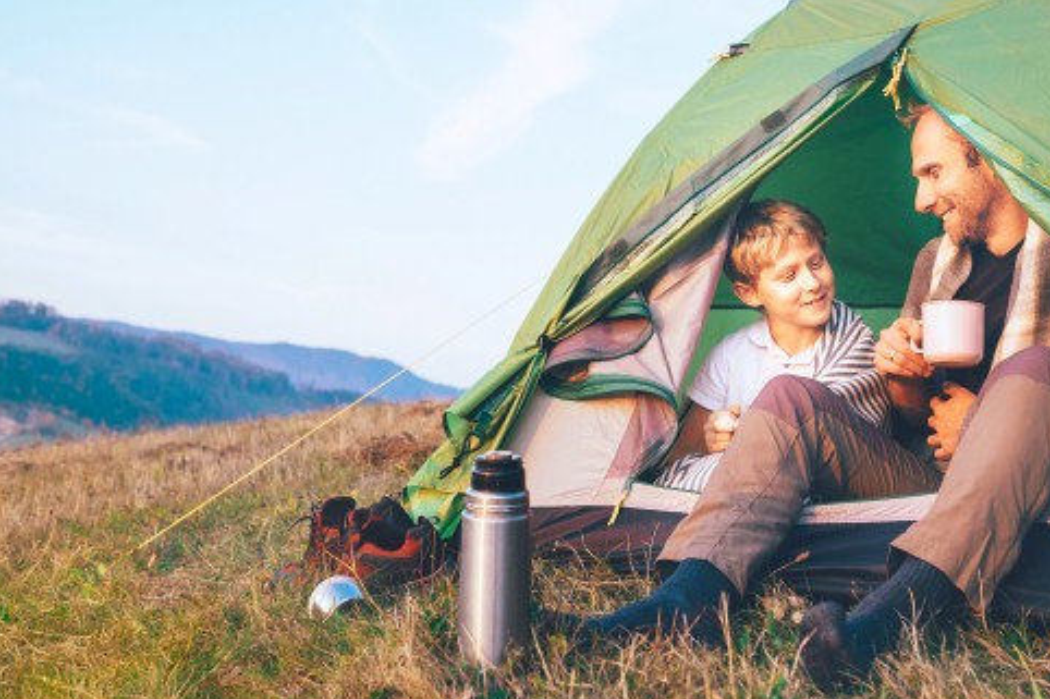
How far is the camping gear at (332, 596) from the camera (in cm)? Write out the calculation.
Endpoints: (307, 608), (359, 583)
True size ~ 14.7 cm
Size in the image = sqrt((359 - 307)**2 + (608 - 583)**2) = 58 px
Focal length ~ 1210 px
Distance from the camera = focal length * true size / size in the image = 1210 * 14.7 / 58 = 306.7 cm
